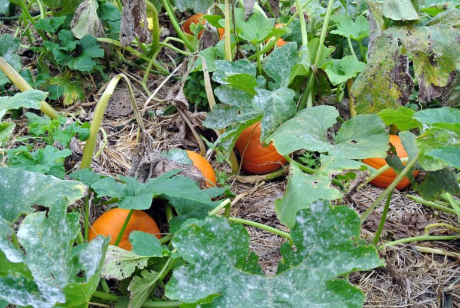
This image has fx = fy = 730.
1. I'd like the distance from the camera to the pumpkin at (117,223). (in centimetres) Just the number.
211
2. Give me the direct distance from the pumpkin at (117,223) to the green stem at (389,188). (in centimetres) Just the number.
78
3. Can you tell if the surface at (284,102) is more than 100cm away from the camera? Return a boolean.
true
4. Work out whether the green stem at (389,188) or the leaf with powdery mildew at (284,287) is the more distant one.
green stem
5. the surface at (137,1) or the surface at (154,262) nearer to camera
surface at (154,262)
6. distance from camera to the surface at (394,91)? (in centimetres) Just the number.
225
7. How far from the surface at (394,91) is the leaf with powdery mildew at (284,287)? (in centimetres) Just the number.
84
